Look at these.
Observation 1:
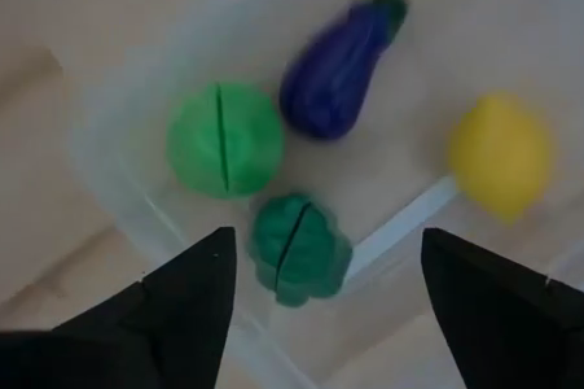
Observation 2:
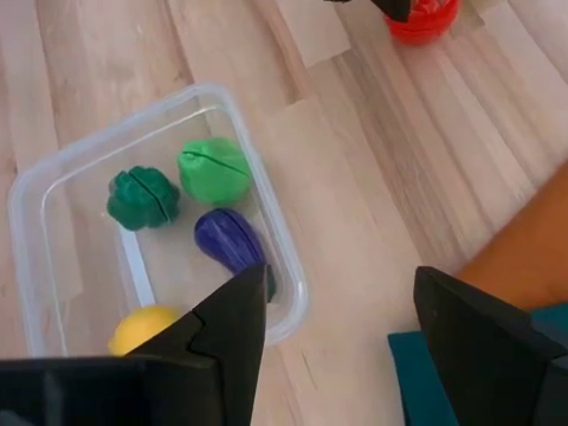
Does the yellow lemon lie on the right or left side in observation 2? left
